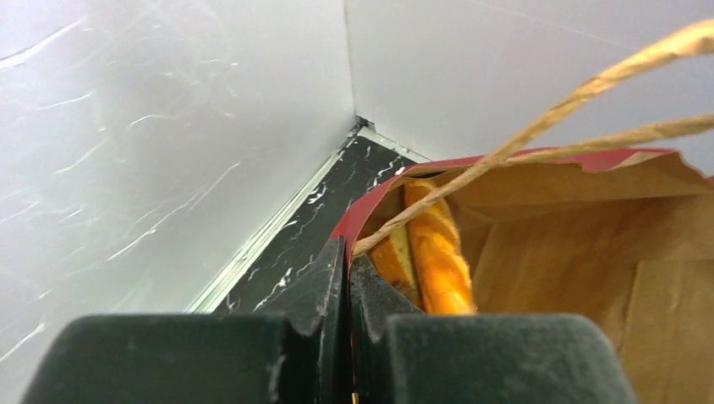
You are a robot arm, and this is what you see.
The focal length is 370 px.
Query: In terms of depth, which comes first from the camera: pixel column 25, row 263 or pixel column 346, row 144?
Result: Going with pixel column 25, row 263.
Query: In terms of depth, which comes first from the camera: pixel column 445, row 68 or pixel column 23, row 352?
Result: Going with pixel column 23, row 352.
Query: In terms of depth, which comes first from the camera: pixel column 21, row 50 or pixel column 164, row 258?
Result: Going with pixel column 21, row 50.
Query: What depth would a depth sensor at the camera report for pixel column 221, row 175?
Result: About 41 cm from the camera.
